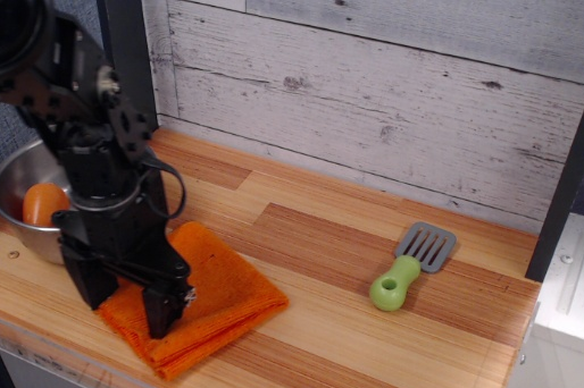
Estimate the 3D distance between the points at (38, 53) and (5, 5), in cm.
2.2
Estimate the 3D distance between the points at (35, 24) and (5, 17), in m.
0.015
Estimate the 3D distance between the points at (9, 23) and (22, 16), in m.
0.009
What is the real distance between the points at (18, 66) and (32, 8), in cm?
2.1
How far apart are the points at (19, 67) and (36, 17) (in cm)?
1.9
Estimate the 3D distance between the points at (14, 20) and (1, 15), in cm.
0.8
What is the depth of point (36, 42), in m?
0.251
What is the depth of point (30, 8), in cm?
25.1
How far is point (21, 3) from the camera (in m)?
0.246
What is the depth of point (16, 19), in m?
0.244
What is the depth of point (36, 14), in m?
0.251
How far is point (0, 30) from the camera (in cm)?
23.6
